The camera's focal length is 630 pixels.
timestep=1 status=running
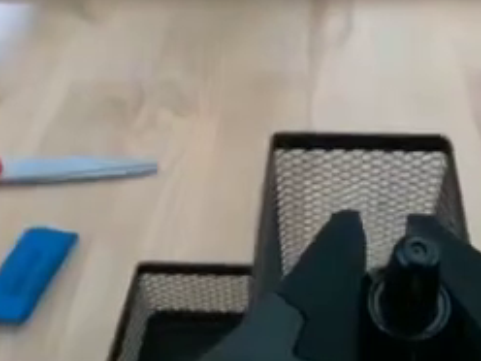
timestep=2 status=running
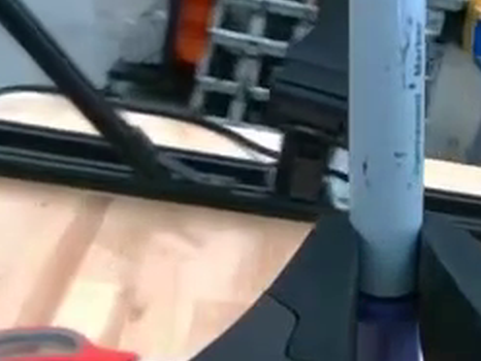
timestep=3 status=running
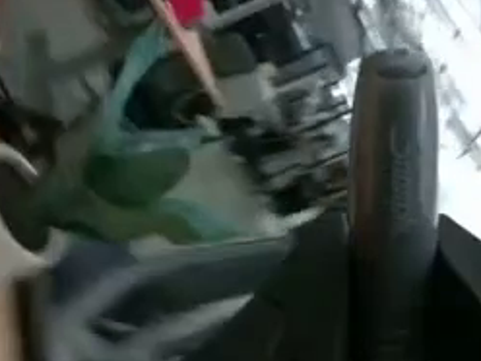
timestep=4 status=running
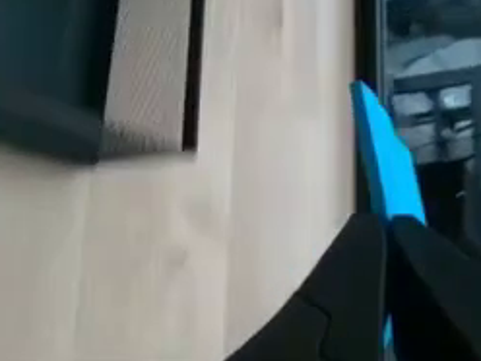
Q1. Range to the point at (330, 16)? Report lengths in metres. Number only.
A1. 0.440

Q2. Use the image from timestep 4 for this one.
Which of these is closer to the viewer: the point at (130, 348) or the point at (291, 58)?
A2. point at (130, 348)

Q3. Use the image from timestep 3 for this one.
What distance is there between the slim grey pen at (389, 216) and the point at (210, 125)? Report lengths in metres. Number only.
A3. 3.234

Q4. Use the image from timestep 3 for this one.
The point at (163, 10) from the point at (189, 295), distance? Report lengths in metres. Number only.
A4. 1.387

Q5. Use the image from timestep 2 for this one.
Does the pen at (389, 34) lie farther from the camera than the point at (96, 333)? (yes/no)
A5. no

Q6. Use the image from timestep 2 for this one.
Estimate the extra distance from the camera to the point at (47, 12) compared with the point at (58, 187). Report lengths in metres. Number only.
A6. 2.864

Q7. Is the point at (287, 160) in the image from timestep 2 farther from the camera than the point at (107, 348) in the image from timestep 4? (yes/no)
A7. yes

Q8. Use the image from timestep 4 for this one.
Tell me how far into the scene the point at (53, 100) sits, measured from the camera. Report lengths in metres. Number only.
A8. 0.230

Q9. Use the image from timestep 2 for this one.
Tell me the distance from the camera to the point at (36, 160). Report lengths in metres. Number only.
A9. 0.596

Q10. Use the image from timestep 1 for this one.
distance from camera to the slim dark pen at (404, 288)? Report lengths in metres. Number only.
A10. 0.078

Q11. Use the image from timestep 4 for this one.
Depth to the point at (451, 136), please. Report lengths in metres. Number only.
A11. 2.588

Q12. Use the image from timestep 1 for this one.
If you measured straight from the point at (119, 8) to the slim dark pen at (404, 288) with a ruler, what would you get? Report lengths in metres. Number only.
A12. 0.395

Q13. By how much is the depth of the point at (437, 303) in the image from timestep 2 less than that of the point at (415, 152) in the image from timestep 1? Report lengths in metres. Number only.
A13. 0.096

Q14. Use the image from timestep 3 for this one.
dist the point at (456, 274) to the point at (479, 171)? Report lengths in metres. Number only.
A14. 5.097

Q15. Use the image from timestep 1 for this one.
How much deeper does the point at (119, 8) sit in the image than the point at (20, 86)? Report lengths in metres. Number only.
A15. 0.058

